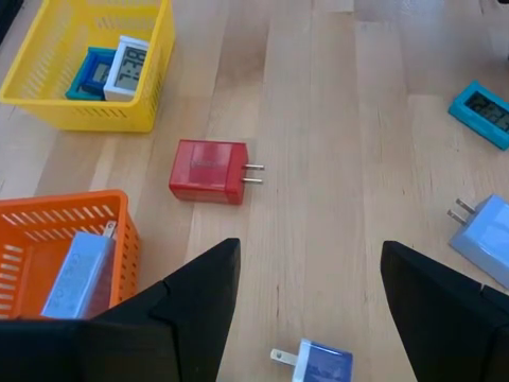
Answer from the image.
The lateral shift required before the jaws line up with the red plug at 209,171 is 6 cm to the left.
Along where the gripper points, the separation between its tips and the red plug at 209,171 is 16 cm.
